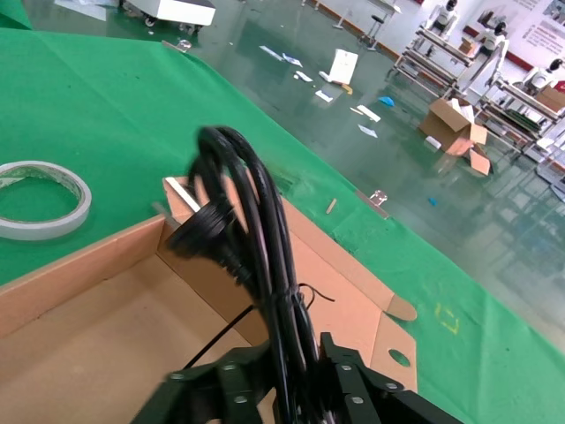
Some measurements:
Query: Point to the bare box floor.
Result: 89,341
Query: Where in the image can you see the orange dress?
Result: not visible
